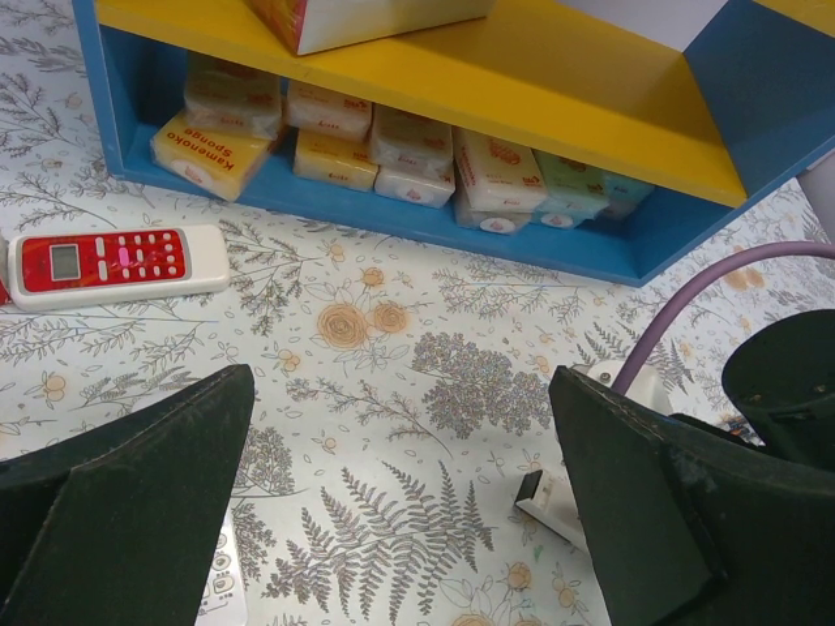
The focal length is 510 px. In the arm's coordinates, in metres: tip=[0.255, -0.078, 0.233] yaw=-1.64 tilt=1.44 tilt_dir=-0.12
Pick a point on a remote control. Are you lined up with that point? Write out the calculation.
Remote control: pixel (120, 266)
Where the gripper would land, going straight down: (281, 514)
Gap right in the picture ≈ -0.130 m
Gap up in the picture ≈ 0.145 m
Picture right, in the arm's axes = (cos(yaw), sin(yaw)) = (cos(-1.64), sin(-1.64)) = (-0.069, -0.998)
Picture up, in the arm's axes = (-sin(yaw), cos(yaw)) = (0.998, -0.069)
Move = gap right × picture right + gap up × picture up = -0.130 × (-0.069, -0.998) + 0.145 × (0.998, -0.069) = (0.154, 0.120) m
New position = tip + move = (0.255, -0.078) + (0.154, 0.120) = (0.409, 0.042) m
Length of the move = √(0.154² + 0.120²) = 0.195 m
Lined up (within 0.02 m)? 0.195 ≥ 0.02, so no
